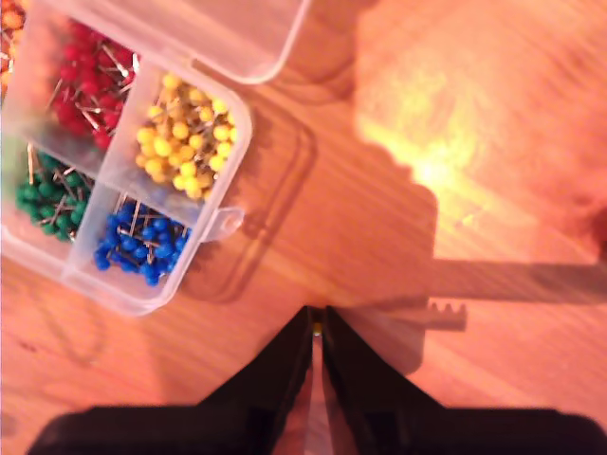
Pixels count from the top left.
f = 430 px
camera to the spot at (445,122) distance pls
11.0 centimeters

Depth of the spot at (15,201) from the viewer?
11.7 centimeters

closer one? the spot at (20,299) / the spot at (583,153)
the spot at (583,153)

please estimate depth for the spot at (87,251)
11.8 centimeters

